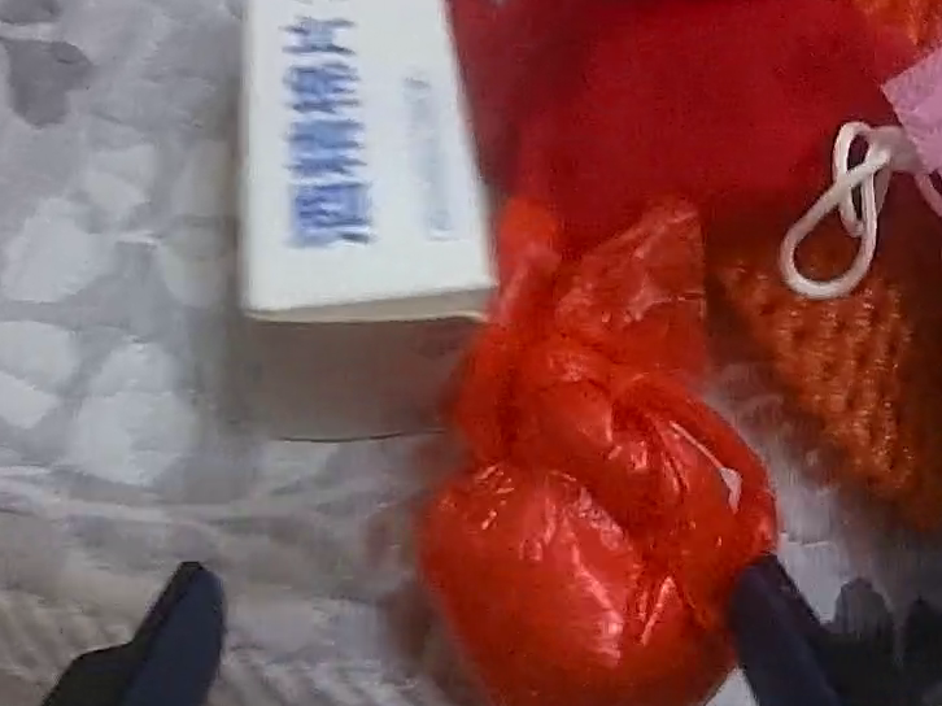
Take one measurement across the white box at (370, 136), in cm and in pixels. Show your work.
True size ≈ 3.1 cm
Edge pixels: (241, 138), (469, 136)
Size in the image = √((469 − 241)² + (138 − 136)²) = 228 px
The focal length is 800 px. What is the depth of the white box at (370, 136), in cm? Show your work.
Distance = focal length × true size / size in the image = 800 × 3.1 / 228 = 10.9 cm
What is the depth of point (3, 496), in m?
0.134
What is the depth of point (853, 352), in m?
0.133
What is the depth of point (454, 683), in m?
0.131
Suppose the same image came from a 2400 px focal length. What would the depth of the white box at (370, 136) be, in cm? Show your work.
Distance = focal length × true size / size in the image = 2400 × 3.1 / 228 = 32.6 cm
